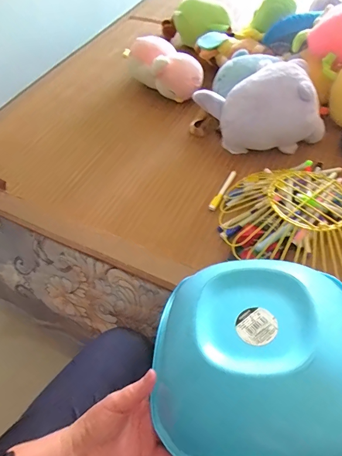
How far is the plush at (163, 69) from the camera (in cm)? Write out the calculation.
Edge pixels: (131, 46), (200, 88)
Real size ≈ 21.2 cm
Apparent size = √((200 − 131)² + (88 − 46)²) = 81 px
Focal length ≈ 340 px
Distance from the camera = focal length × real size ÷ apparent size = 340 × 21.2 ÷ 81 = 89.0 cm
